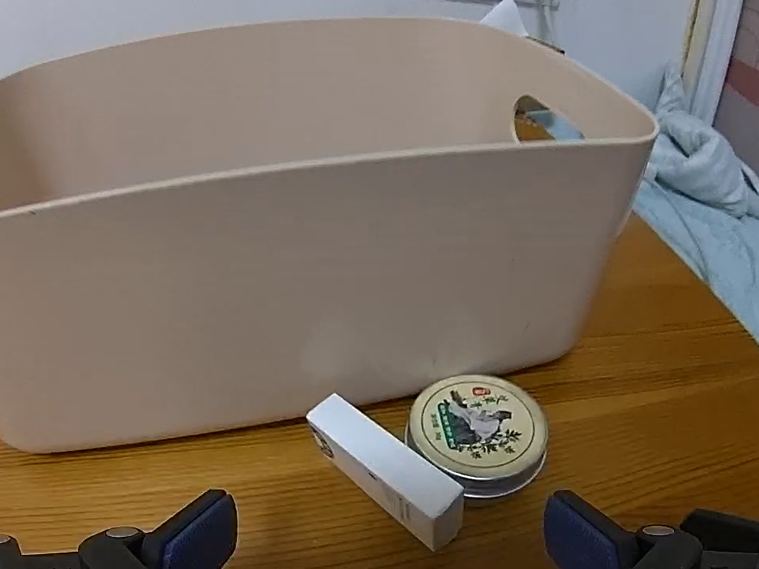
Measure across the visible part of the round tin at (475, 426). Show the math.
Real size ≈ 5.4 cm
Edge pixels: (429, 386), (534, 477)
Size in pixels = √((534 - 429)² + (477 - 386)²) = 139 px
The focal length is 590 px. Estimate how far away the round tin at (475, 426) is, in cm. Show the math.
Distance from the camera = focal length × real size / size in pixels = 590 × 5.4 / 139 = 22.9 cm
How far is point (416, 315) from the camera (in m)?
0.20
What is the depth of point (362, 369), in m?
0.21
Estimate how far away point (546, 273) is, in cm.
20.9
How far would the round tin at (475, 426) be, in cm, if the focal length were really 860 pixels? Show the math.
Distance from the camera = focal length × real size / size in pixels = 860 × 5.4 / 139 = 33.4 cm
